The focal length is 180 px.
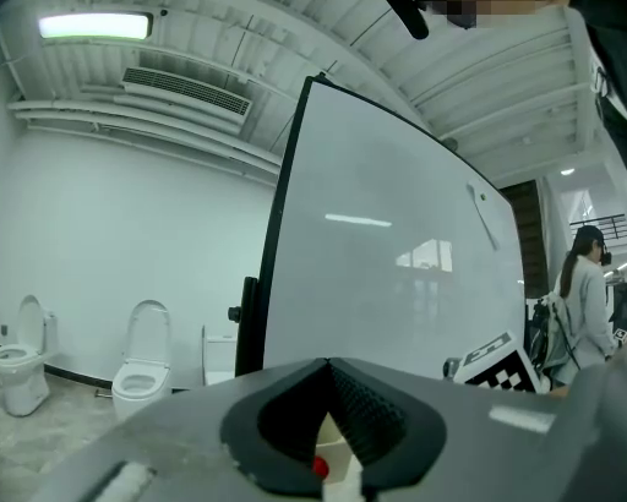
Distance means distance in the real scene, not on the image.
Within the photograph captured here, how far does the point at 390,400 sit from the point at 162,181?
7.771 ft

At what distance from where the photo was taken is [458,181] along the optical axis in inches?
20.43

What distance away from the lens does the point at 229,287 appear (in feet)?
6.01

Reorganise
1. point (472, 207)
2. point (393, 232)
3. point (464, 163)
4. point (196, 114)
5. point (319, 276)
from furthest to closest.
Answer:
point (196, 114), point (464, 163), point (472, 207), point (393, 232), point (319, 276)

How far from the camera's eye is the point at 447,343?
360 millimetres

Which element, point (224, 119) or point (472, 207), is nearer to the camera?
point (472, 207)

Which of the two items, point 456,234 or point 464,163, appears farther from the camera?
point 464,163

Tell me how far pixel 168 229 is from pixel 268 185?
1.24 m

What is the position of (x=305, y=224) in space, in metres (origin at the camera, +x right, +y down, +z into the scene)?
(-0.014, -0.045, 0.312)

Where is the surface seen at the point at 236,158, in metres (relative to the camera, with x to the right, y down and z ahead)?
(-0.790, -0.962, 1.745)

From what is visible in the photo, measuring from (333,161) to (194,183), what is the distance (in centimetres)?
201.6

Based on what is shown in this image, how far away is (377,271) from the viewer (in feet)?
1.10

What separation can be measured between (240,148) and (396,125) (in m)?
1.63

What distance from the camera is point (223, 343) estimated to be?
59.74 inches

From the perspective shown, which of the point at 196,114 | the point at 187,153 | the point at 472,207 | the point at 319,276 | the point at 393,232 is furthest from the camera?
the point at 187,153

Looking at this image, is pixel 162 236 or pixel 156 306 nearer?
pixel 156 306

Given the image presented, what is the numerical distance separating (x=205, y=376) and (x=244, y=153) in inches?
85.78

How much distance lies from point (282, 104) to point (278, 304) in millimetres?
1958

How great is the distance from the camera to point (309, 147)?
352 millimetres

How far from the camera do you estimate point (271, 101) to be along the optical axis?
58.31 inches

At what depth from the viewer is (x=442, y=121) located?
136.3 centimetres

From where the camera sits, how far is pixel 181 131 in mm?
1427

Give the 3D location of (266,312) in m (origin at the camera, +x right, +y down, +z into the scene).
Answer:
(-0.070, 0.091, 0.259)
